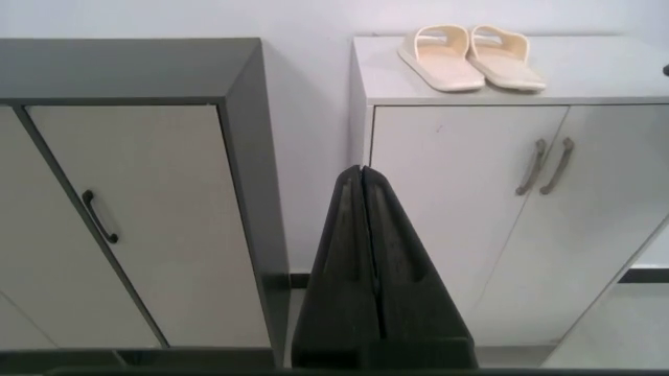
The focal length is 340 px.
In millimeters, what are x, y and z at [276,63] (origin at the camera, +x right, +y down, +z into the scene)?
(-79, -178, 467)

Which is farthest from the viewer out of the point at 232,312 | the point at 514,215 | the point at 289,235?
the point at 289,235

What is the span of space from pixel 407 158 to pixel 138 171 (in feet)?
0.906

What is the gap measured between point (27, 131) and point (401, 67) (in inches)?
14.65

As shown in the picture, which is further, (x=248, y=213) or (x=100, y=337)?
(x=100, y=337)

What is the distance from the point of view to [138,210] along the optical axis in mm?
385

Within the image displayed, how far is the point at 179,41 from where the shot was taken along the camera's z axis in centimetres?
42.7

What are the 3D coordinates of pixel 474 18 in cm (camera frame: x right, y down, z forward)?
(18.0, -22.4, 43.5)

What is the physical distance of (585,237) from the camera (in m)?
0.420

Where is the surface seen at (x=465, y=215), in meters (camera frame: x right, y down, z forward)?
(0.153, 0.027, 0.394)

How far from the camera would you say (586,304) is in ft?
1.702

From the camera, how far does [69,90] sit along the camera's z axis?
1.031 ft

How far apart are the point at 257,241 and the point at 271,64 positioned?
24.3cm

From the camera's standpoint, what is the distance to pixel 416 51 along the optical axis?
1.127ft

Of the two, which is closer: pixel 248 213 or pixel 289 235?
pixel 248 213

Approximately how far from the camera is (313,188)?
1.999 ft

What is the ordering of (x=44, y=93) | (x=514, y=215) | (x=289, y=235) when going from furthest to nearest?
(x=289, y=235) > (x=514, y=215) > (x=44, y=93)

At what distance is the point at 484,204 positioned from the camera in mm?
381

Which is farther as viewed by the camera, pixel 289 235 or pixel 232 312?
pixel 289 235

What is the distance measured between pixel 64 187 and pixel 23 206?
0.215ft

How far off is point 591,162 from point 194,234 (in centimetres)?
44.4

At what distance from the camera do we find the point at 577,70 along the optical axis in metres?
0.343

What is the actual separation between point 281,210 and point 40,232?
34.6cm
